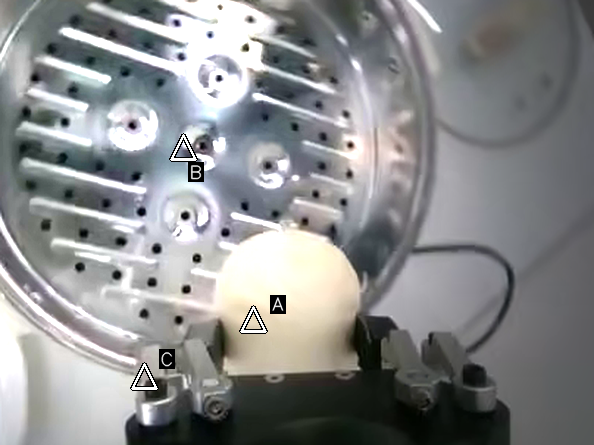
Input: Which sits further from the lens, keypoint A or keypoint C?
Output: Keypoint A.
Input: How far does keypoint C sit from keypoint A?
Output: 6.9cm.
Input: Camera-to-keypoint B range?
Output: 34.1cm.
